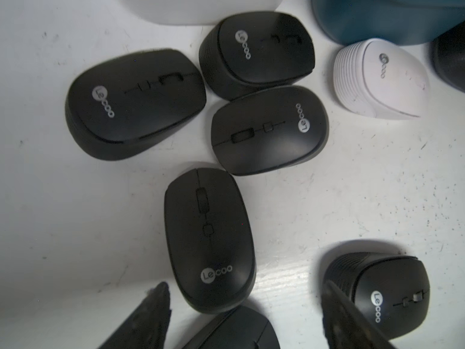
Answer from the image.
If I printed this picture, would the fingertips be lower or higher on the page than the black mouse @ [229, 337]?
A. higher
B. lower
A
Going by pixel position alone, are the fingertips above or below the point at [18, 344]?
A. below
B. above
B
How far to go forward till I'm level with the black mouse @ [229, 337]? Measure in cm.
1.8 cm
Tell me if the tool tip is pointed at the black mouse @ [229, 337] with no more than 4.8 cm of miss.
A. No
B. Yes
A
